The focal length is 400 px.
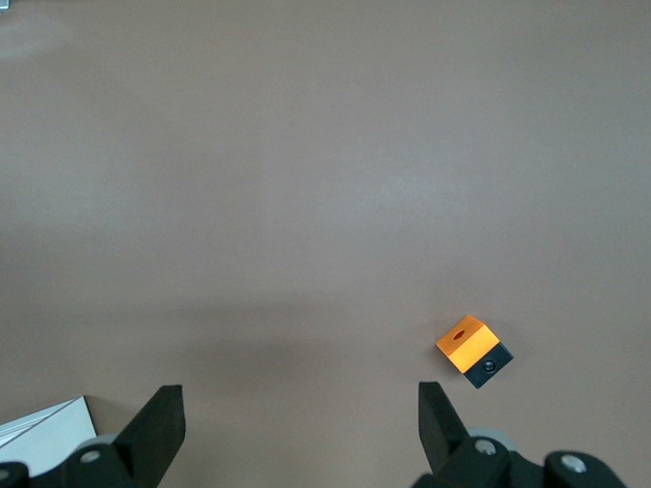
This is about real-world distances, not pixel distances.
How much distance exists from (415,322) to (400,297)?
48mm

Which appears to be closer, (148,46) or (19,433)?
(19,433)

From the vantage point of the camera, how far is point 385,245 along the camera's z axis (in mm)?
643

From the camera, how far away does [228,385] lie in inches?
25.79

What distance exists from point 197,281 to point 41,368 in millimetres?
301

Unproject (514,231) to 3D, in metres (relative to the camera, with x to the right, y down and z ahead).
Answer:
(0.303, -0.021, 0.637)

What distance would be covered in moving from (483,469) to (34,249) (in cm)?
76.6

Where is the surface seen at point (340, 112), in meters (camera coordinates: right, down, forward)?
(0.024, -0.211, 0.639)

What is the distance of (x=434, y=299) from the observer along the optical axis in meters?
0.644

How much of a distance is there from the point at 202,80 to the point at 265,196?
0.214m

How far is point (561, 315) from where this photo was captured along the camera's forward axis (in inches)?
25.14

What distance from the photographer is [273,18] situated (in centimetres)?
63.7

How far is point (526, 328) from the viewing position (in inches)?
25.23

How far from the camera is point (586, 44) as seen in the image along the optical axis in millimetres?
626

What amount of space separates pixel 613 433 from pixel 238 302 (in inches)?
25.45

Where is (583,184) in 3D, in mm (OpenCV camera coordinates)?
(413, -95, 632)

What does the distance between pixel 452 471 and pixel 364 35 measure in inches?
26.12

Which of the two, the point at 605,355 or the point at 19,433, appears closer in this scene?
the point at 19,433

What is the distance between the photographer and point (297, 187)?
0.644 meters

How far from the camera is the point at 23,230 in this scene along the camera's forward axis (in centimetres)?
65.7
